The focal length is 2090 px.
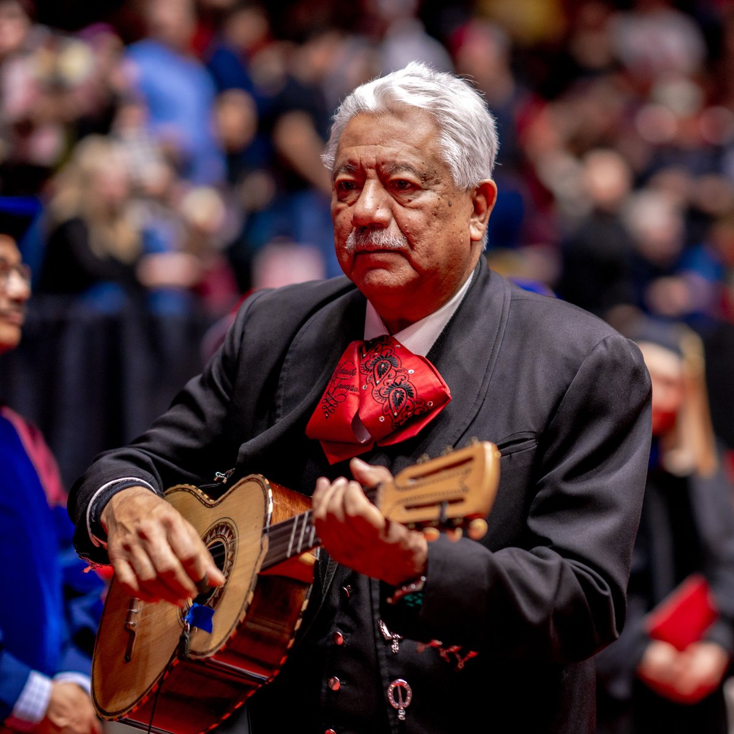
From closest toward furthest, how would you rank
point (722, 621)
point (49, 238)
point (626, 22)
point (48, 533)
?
point (48, 533), point (722, 621), point (49, 238), point (626, 22)

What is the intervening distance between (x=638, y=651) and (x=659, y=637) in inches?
5.4

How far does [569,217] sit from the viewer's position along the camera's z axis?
61.6 feet

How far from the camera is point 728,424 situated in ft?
46.2

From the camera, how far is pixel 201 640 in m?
4.56

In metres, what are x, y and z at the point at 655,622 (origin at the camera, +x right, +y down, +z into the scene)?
(1.14, 1.02, 8.27)

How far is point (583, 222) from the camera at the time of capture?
16.8 m

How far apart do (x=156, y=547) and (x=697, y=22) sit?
21.0m

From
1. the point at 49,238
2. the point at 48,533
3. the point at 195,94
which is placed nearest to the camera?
the point at 48,533

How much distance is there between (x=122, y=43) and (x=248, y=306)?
11.4 metres

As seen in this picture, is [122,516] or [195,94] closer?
[122,516]

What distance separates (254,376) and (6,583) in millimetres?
1298

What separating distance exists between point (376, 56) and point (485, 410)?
14.2 meters

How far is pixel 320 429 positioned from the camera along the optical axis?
4883 mm

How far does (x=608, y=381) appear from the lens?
4508mm

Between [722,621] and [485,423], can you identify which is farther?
[722,621]

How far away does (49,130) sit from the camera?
12.9 metres

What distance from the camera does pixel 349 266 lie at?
4.89 meters

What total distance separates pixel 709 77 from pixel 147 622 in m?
19.8

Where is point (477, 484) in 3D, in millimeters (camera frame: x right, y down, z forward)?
(192, 204, 3633)

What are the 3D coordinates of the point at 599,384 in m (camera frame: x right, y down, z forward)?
(0.50, 0.04, 4.50)

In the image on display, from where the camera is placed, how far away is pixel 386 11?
2064 centimetres

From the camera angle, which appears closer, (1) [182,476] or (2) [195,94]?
(1) [182,476]
